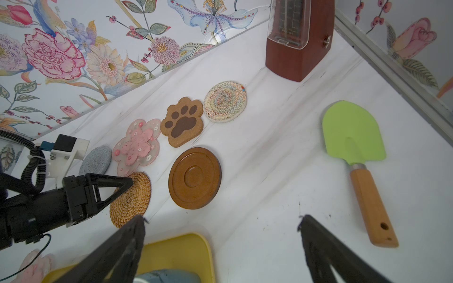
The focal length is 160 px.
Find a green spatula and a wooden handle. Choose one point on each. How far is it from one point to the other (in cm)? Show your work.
Green spatula: at (353, 138), depth ≈ 23.9 cm
Wooden handle: at (381, 232), depth ≈ 16.6 cm
Offset across the image ≈ 9.6 cm
Depth offset = 23.9 - 16.6 = 7.3 cm
Distance = sqrt(offset across the image^2 + depth offset^2) = sqrt(9.6^2 + 7.3^2) = 12.1 cm
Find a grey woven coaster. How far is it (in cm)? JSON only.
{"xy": [96, 161], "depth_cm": 43.2}
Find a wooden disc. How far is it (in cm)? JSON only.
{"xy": [195, 173], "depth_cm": 30.8}
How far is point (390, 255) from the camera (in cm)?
18.1
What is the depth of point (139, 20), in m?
0.428
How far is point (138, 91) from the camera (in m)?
0.508
